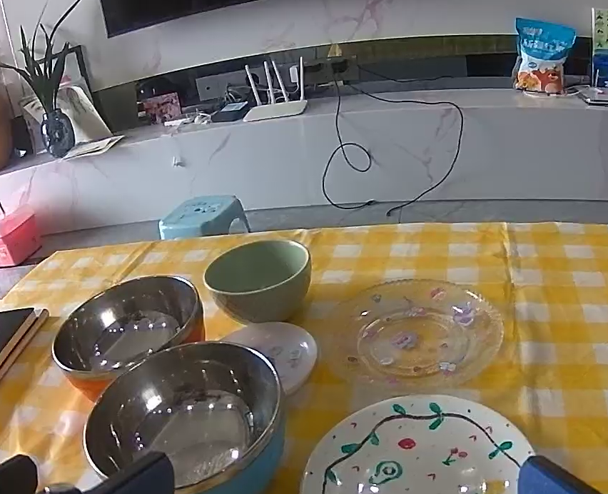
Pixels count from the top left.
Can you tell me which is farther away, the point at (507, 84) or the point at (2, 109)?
point at (2, 109)
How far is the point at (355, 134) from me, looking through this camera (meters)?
1.59
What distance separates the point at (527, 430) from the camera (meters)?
0.32
